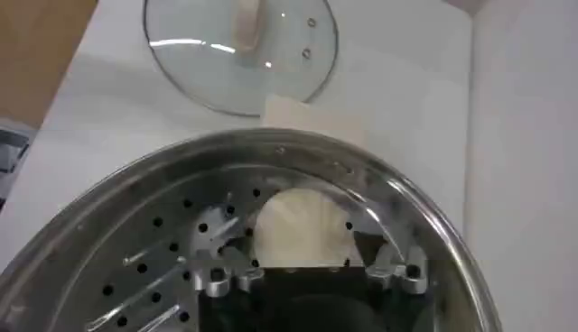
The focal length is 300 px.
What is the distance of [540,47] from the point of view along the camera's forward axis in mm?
413

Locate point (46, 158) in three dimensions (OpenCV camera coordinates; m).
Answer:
(-0.288, -0.014, 0.342)

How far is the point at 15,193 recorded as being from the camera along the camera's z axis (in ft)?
1.073

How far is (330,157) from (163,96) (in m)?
0.290

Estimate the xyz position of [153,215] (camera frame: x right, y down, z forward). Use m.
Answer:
(-0.100, 0.033, 0.214)

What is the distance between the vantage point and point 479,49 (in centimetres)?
52.2

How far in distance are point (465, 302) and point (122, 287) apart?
0.235 meters

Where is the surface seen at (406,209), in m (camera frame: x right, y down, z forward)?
(0.080, 0.027, 0.202)

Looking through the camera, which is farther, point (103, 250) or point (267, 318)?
point (103, 250)

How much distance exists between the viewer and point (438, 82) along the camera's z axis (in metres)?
0.503

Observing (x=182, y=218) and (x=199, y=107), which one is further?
(x=199, y=107)

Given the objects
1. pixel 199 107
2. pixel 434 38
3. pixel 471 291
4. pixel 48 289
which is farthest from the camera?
pixel 434 38

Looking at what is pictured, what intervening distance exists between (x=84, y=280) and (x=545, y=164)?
0.499 metres

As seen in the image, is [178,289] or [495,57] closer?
[178,289]

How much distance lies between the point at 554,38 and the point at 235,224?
0.488m

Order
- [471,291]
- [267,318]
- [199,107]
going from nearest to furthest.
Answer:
[267,318] < [471,291] < [199,107]

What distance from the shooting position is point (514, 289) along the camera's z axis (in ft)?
1.223

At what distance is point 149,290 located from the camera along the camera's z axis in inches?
8.08

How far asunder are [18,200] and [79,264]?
0.732 feet

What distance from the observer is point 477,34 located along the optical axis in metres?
0.536

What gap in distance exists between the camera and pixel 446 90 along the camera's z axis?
19.81 inches

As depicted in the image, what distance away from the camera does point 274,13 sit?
0.452 metres

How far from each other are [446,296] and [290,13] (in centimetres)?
43.4
